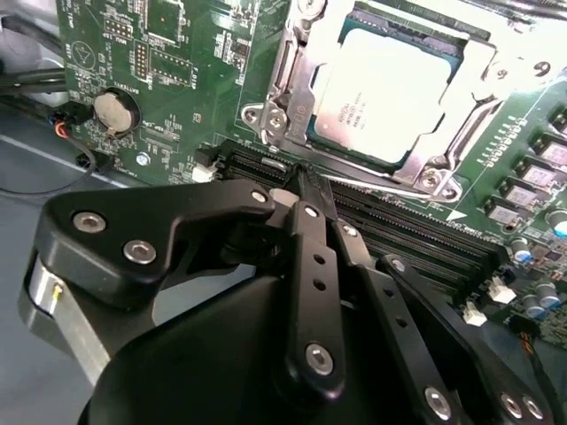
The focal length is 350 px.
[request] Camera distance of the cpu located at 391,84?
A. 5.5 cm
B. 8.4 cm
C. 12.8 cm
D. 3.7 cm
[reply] C
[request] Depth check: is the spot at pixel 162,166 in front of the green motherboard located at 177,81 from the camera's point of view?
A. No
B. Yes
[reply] A
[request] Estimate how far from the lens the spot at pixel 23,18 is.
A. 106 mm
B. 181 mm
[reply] B
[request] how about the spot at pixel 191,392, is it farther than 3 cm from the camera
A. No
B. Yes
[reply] B
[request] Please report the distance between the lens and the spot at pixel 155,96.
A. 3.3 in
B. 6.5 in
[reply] B
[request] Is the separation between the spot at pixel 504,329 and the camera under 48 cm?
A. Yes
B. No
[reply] A
